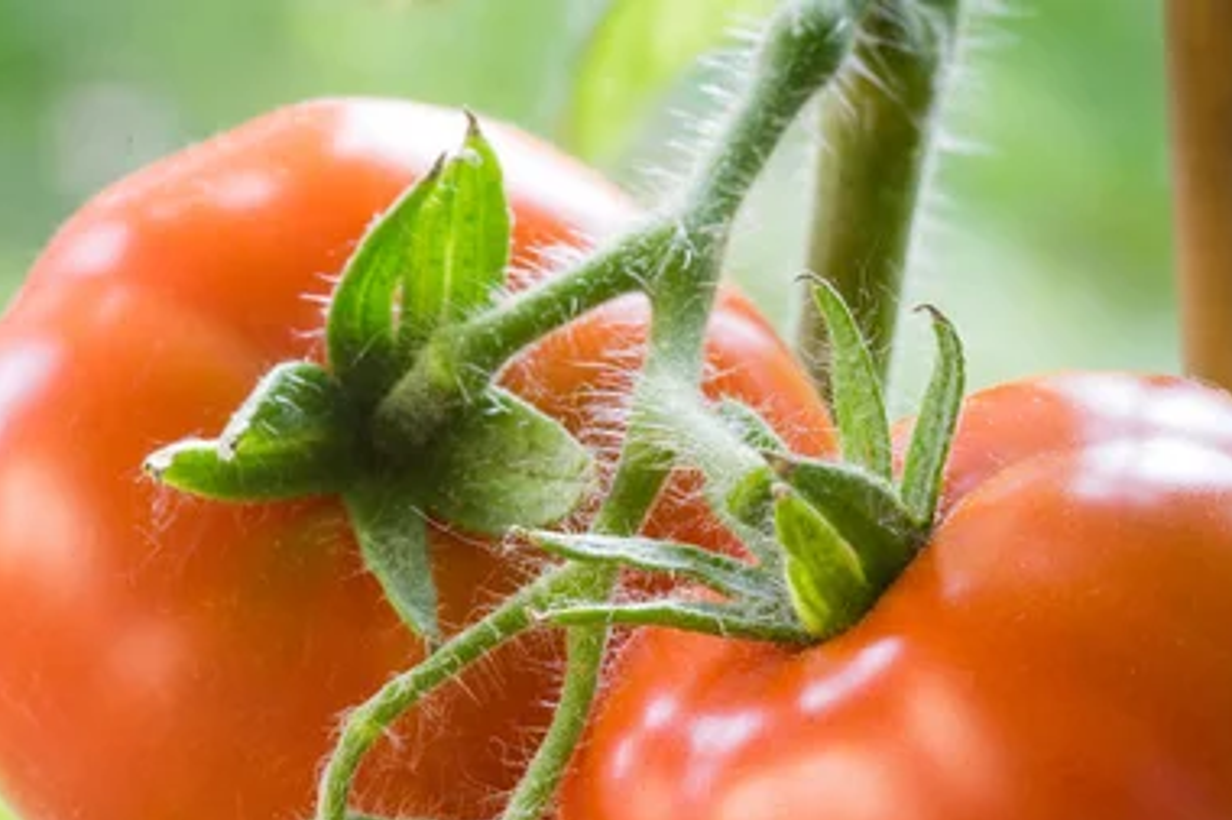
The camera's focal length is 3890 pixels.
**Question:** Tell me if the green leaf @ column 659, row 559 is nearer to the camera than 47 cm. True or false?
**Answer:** True.

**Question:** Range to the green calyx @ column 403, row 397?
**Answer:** From the lens, the green calyx @ column 403, row 397 is about 34.0 cm away.

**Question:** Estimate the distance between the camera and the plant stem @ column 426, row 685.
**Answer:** From the look of it, the plant stem @ column 426, row 685 is 31.9 cm from the camera.

